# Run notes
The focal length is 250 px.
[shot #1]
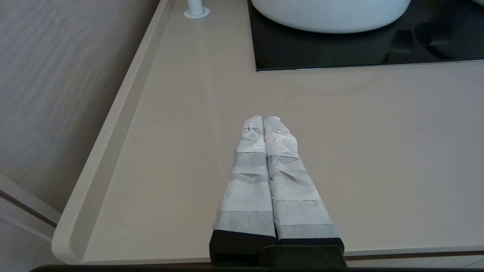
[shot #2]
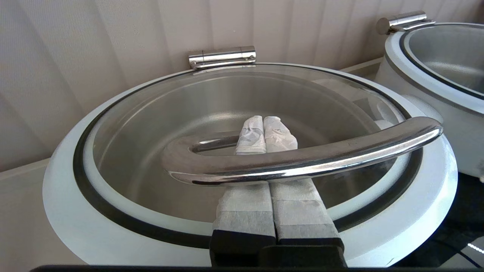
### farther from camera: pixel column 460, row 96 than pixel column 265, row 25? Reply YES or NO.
NO

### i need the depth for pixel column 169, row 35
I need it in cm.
Depth: 40 centimeters.

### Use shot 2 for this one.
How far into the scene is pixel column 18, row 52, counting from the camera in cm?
33 centimeters.

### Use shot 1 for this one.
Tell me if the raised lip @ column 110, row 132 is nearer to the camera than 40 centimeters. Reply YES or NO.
YES

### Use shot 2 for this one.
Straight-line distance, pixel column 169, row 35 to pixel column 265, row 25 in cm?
Roughly 18 centimeters in a straight line.

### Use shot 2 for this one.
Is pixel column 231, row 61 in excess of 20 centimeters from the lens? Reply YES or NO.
YES

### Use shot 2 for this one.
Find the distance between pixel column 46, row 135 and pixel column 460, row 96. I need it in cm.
About 62 centimeters apart.

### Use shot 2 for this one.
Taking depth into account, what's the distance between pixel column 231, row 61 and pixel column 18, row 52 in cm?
About 29 centimeters.

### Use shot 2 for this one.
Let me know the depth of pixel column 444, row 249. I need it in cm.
Estimated at 31 centimeters.

